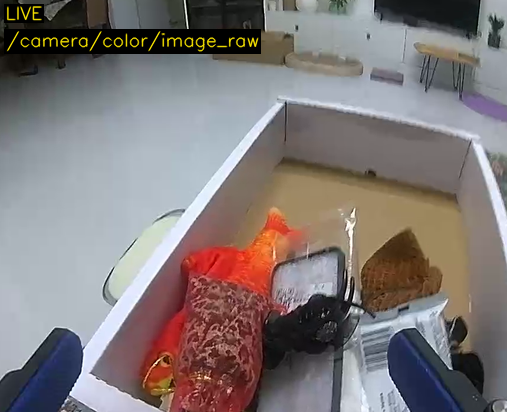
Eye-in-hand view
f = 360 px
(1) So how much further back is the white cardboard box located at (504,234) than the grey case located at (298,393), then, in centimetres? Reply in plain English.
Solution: The gap is 5 cm.
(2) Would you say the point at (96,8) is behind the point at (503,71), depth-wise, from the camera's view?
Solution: yes
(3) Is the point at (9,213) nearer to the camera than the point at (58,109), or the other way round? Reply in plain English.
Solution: That would be the point at (9,213).
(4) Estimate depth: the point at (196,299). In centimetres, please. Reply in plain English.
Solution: Its depth is about 30 cm.
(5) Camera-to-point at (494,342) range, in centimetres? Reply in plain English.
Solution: About 27 cm.
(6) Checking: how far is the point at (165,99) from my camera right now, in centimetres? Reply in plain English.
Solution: Depth: 248 cm.
